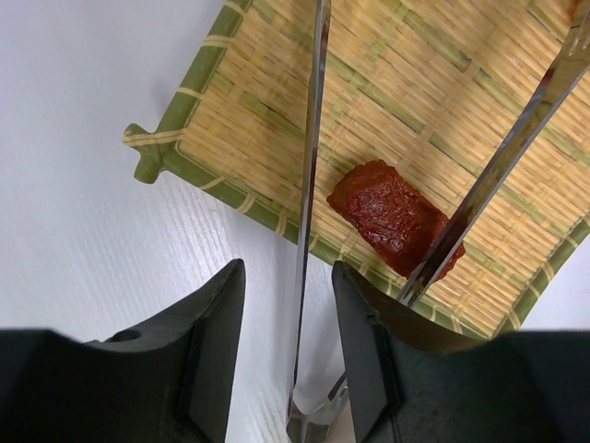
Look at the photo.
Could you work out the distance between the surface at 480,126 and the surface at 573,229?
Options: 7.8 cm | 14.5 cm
7.8 cm
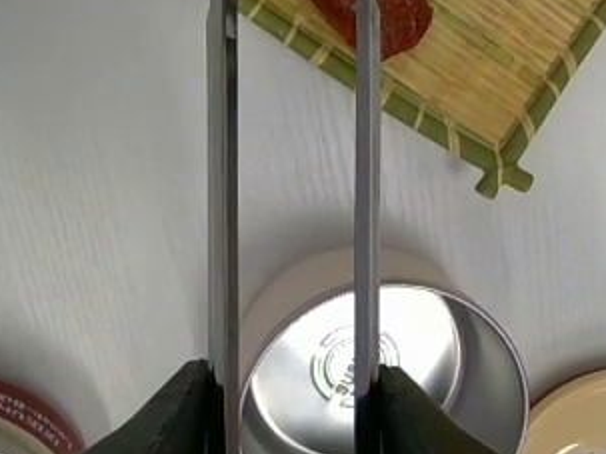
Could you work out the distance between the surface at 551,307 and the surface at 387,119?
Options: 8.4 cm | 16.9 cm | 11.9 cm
11.9 cm
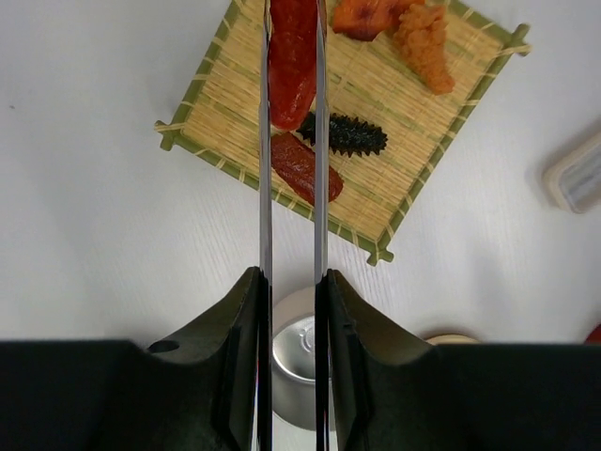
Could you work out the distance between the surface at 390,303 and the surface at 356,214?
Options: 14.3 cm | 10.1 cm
10.1 cm
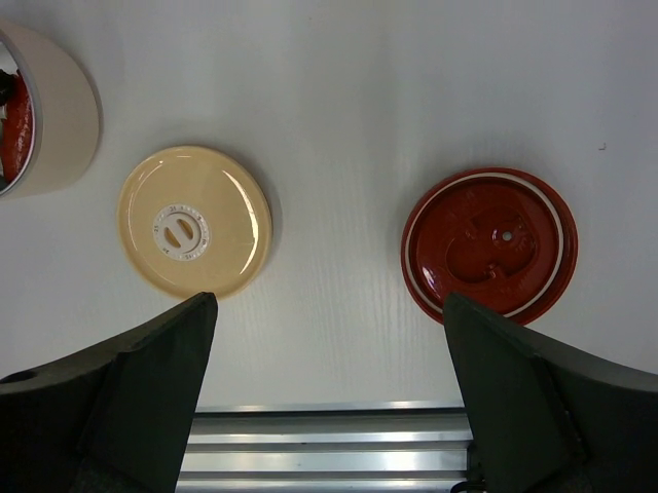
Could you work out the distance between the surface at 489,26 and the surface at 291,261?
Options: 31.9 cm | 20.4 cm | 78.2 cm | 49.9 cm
20.4 cm
